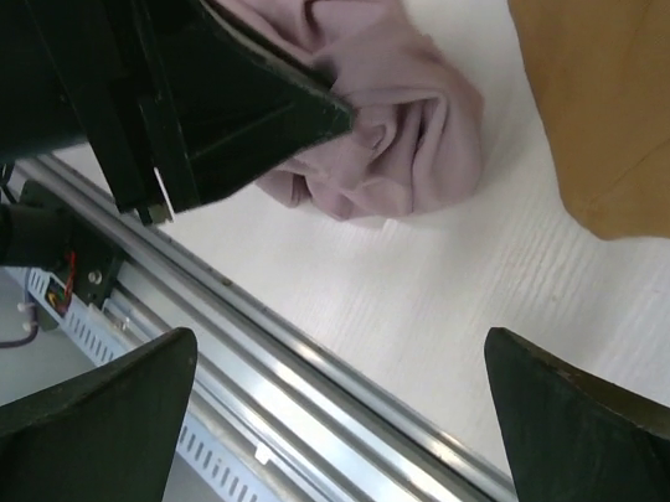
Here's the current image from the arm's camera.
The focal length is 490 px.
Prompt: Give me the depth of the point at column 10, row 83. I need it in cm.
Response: The depth is 13.7 centimeters.

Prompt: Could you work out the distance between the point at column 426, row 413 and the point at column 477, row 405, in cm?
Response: I'd say 3.4 centimeters.

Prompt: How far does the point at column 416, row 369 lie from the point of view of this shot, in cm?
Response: Close to 30.8 centimeters.

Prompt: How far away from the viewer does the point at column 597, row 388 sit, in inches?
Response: Maybe 3.6 inches.

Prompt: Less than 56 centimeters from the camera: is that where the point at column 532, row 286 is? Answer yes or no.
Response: Yes

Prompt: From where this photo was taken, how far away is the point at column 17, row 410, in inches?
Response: 3.3 inches from the camera.

